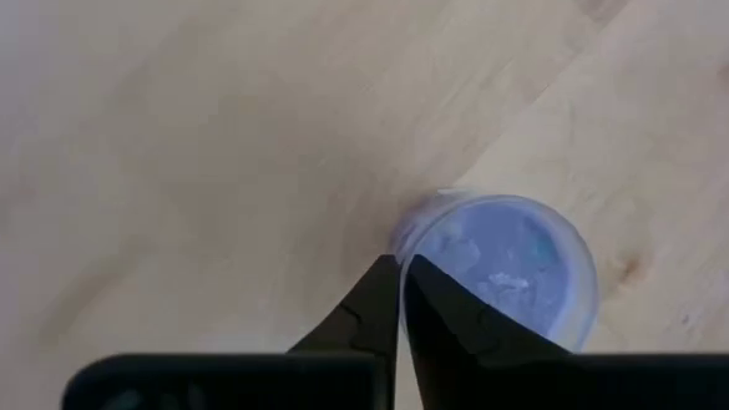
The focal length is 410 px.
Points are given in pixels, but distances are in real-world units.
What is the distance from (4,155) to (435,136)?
146 mm

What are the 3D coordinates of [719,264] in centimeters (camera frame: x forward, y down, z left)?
(16.3, 2.4, -14.3)

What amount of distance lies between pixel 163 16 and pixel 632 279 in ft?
0.65

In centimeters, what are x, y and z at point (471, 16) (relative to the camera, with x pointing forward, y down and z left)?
(14.7, -6.9, -3.9)

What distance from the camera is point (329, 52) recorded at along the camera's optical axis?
0.14 meters

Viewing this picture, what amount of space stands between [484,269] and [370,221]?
0.04m

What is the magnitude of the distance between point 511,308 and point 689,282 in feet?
0.26

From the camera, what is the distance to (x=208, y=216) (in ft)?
0.45

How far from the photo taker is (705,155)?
16.0 centimetres

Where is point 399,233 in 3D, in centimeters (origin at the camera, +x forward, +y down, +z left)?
(14.7, 1.0, -1.3)

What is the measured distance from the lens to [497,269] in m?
0.14

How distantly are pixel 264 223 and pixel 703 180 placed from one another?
17.1 centimetres

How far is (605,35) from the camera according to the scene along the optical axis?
15.3 cm

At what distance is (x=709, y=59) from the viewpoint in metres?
0.16

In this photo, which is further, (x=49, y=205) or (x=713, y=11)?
(x=713, y=11)

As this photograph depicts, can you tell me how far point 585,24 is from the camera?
152mm

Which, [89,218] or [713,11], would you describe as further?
[713,11]

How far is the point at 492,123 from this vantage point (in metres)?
0.15

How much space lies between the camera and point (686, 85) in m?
0.16

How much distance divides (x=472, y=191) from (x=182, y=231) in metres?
0.10

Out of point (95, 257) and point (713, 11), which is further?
point (713, 11)
